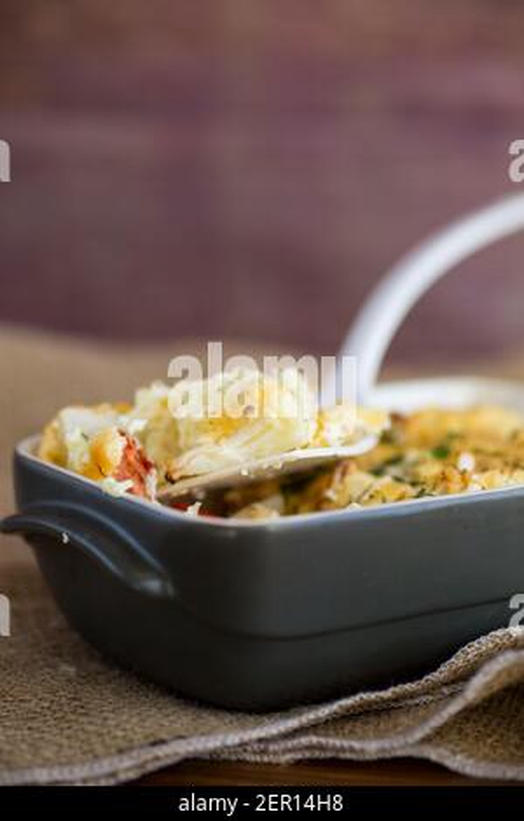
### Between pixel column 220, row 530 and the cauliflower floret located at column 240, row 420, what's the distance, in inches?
2.8 in or so.

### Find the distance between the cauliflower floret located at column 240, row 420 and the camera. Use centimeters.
It's about 72.1 cm away.

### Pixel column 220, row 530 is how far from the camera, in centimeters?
About 66.0 cm.

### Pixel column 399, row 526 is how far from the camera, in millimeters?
Somewhere near 686 mm.

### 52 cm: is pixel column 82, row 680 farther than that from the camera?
yes

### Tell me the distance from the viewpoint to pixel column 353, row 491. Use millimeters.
Pixel column 353, row 491 sits about 763 mm away.

